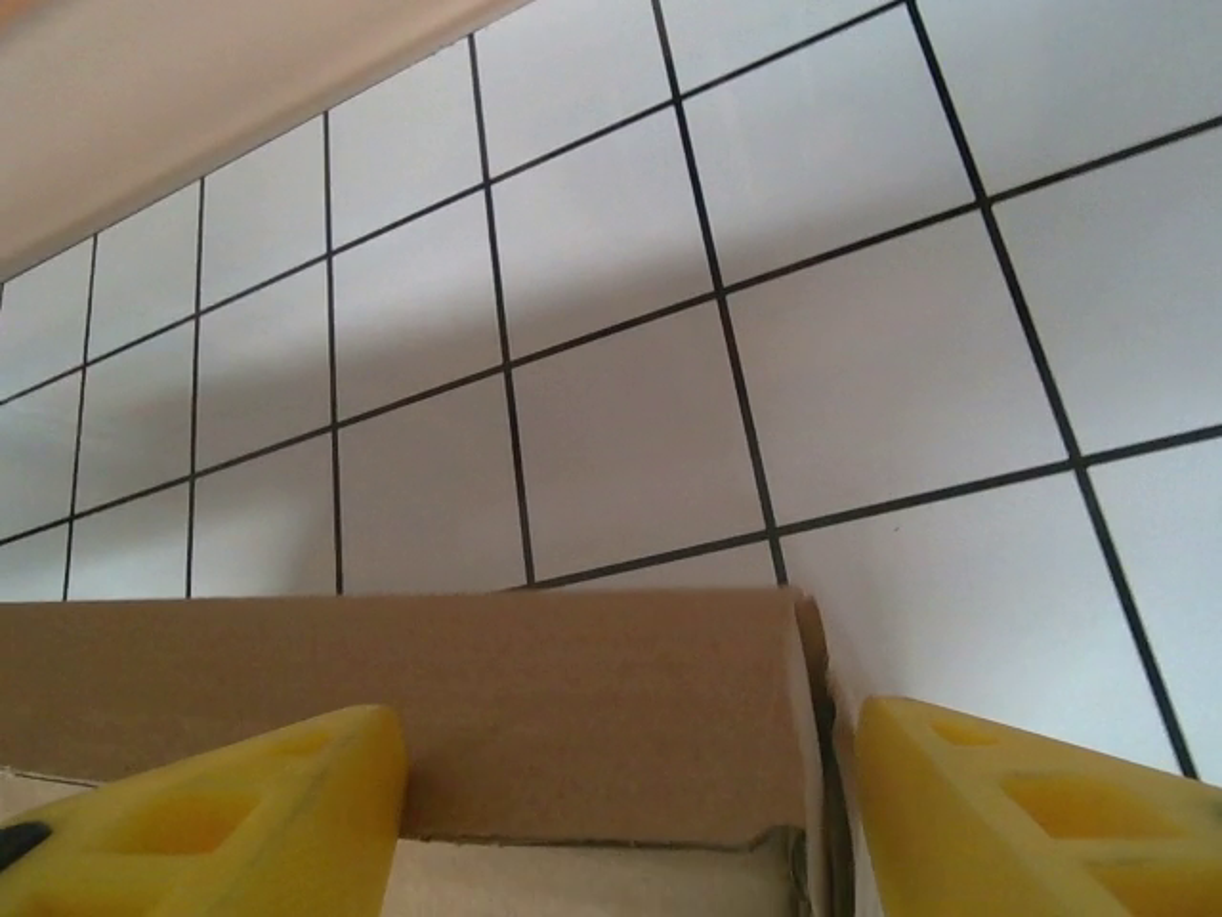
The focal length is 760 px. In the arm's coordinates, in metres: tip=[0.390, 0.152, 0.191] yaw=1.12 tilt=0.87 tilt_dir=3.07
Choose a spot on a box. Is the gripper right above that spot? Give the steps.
Box: at (480, 690)
Going straight down, the gripper lands at: (627, 744)
Gap right in the image ≈ -0.023 m
Gap up in the image ≈ 0.007 m
Image right, in the arm's axes = (cos(yaw), sin(yaw)) = (cos(1.12), sin(1.12)) = (0.436, 0.900)
Image up, in the arm's axes = (-sin(yaw), cos(yaw)) = (-0.900, 0.436)
Move = gap right * image right + gap up * image up = -0.023 * (0.436, 0.900) + 0.007 * (-0.900, 0.436) = (-0.016, -0.018) m
New position = tip + move = (0.390, 0.152) + (-0.016, -0.018) = (0.374, 0.134) m
Length of the move = sqrt((-0.016)^2 + (-0.018)^2) = 0.024 m
Lined up (within 0.02 m)? 0.024 >= 0.02, so no
